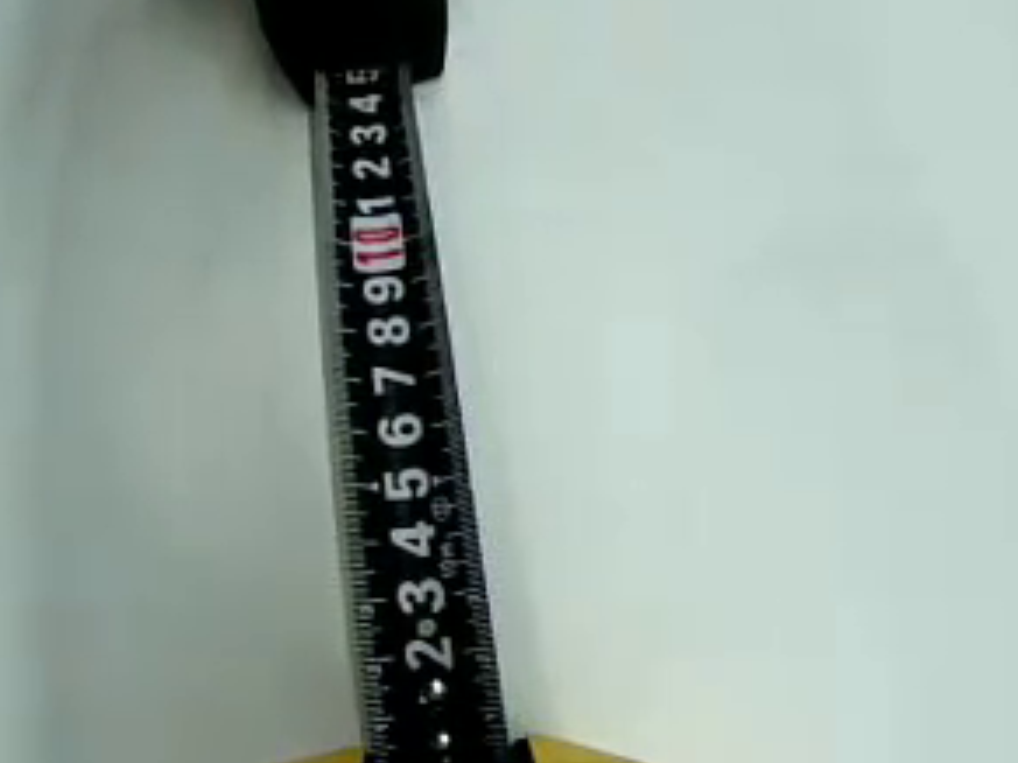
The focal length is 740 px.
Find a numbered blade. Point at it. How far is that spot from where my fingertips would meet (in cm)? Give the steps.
Where the fingertips would meet: at (480, 738), depth ≈ 12.5 cm
Numbered blade: at (432, 708), depth ≈ 11.4 cm
Forward = object depth - fingertip depth = 11.4 - 12.5 = -1.1 cm
Right of the fingertips ≈ -0.8 cm
Down from the fingertips ≈ -1.1 cm
Straight-line distance = √(forward² + right² + down²) = √((-1.1)² + (-0.8)² + (-1.1)²) = 1.7 cm
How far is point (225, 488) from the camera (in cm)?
14.7
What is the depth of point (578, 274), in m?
0.15
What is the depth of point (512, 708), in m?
0.13
